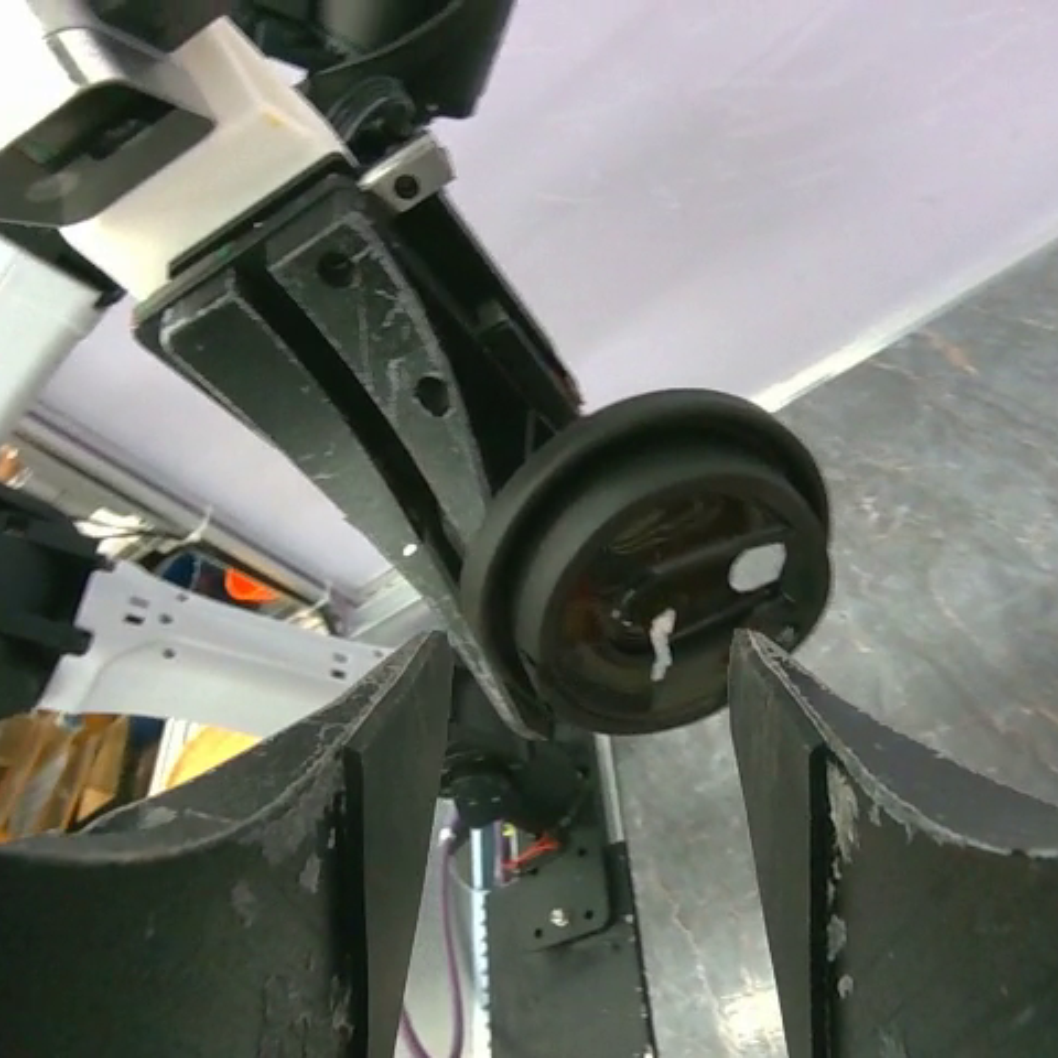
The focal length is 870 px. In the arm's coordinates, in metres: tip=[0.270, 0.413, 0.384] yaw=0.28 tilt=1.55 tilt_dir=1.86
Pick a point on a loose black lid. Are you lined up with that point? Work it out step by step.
Loose black lid: at (651, 563)
Spot straight below the gripper: (1036, 1003)
Offset right in the image ≈ 0.000 m
Offset up in the image ≈ 0.034 m
Image right, in the arm's axes = (cos(yaw), sin(yaw)) = (cos(0.28), sin(0.28)) = (0.961, 0.276)
Image up, in the arm's axes = (-sin(yaw), cos(yaw)) = (-0.276, 0.961)
Move = offset right × image right + offset up × image up = 0.000 × (0.961, 0.276) + 0.034 × (-0.276, 0.961) = (-0.009, 0.033) m
Goal = tip + move = (0.270, 0.413) + (-0.009, 0.033) = (0.261, 0.446) m
Distance to move = √((-0.009)² + 0.033²) = 0.034 m
Lined up (within 0.02 m)? 0.034 ≥ 0.02, so no
